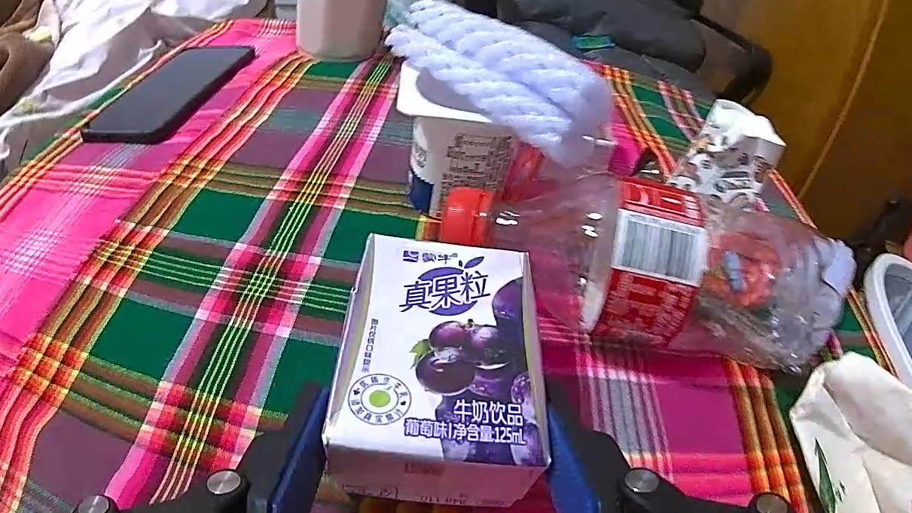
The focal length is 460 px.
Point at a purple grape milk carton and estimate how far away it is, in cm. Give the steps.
Pixel: (437, 390)
Edge pixels: (338, 361), (543, 386)
Size in the image = √((543 − 338)² + (386 − 361)²) = 207 px
True size ≈ 5.0 cm
Depth = focal length × true size ÷ size in the image = 460 × 5.0 ÷ 207 = 11.1 cm
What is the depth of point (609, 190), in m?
0.15
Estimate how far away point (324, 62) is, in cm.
35.0
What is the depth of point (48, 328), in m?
0.14
